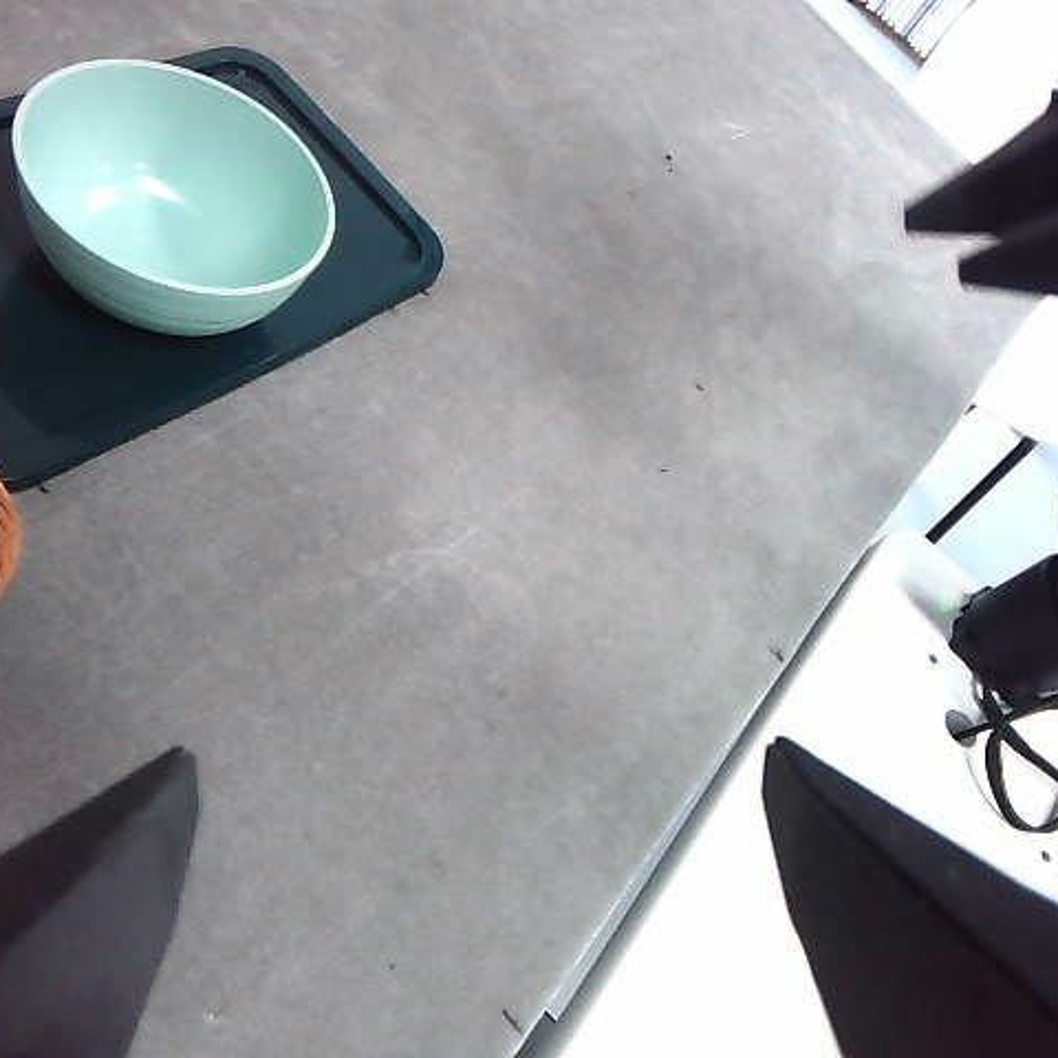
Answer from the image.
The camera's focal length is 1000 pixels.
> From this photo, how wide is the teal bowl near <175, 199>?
That'd be about 123 mm.
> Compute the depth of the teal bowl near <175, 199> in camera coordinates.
Roughly 450 mm from the viewpoint.
